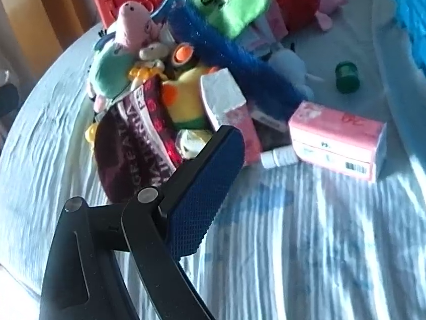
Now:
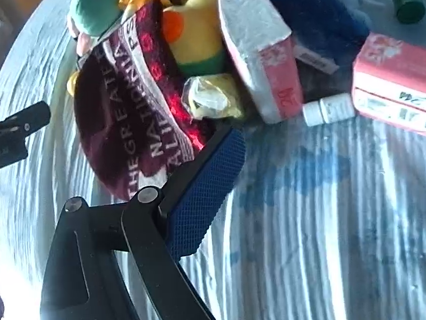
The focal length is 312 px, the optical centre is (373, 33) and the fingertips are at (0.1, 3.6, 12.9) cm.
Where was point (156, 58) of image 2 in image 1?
[158, 116]
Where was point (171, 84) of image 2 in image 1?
[168, 134]
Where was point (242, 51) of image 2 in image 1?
[214, 113]
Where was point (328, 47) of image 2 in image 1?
[281, 112]
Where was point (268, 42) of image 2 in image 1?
[231, 107]
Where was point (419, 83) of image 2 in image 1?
[332, 135]
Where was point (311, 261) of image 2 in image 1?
[262, 262]
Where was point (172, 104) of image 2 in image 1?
[169, 148]
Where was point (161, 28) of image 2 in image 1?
[161, 96]
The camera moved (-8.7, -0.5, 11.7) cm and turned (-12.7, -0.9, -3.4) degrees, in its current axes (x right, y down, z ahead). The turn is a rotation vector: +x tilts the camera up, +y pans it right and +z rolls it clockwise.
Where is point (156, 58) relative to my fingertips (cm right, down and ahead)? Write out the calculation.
Match in image 1: (158, 116)
Lens distortion: too large to triangulate
Depth ≈ 25.8 cm
Right of the camera ≈ -21.9 cm
Down from the camera ≈ 2.4 cm
From the fingertips = (right, down, depth) - fingertips = (-21.9, 2.4, 25.8) - (0.1, 3.6, 12.9) = (-22.0, -1.2, 12.9) cm
Is that point where the fingertips would close? no
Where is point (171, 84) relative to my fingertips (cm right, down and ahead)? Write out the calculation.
Match in image 1: (168, 134)
Lens distortion: too large to triangulate
Depth ≈ 26.1 cm
Right of the camera ≈ -20.1 cm
Down from the camera ≈ 5.0 cm
From the fingertips = (right, down, depth) - fingertips = (-20.1, 5.0, 26.1) - (0.1, 3.6, 12.9) = (-20.2, 1.4, 13.2) cm
Is that point where the fingertips would close? no
